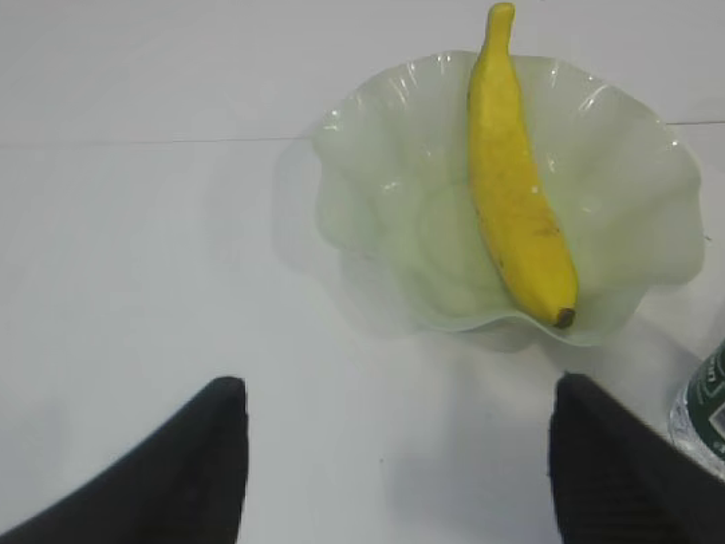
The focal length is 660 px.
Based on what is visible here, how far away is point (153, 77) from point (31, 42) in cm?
10.5

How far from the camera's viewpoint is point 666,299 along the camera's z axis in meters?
0.38

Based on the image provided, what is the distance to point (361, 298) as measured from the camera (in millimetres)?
378

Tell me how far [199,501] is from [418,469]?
23.7 cm

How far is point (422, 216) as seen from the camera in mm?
412

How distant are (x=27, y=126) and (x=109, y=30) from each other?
11.6 centimetres

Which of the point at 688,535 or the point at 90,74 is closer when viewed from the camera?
the point at 688,535

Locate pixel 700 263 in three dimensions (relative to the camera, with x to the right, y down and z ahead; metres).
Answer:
(0.170, -0.004, 0.329)

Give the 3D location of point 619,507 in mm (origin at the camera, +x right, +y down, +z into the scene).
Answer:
(34, 31, 88)

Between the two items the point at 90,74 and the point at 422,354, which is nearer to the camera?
the point at 422,354

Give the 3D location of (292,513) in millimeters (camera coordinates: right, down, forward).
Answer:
(-32, 110, 308)

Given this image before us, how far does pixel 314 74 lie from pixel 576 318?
0.28m

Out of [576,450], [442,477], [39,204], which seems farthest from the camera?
[39,204]

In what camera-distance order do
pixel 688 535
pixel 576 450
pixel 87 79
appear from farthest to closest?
pixel 87 79, pixel 576 450, pixel 688 535

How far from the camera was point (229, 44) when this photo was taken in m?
0.52

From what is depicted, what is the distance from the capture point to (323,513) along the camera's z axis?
12.14 inches

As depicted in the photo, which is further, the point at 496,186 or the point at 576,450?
the point at 496,186

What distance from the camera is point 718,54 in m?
0.52

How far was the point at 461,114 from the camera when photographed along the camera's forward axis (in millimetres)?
428

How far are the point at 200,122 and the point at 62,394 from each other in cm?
20.8

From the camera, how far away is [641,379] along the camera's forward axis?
1.146 feet

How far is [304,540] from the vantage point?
0.990 feet

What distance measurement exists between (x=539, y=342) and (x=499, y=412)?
4.9 cm
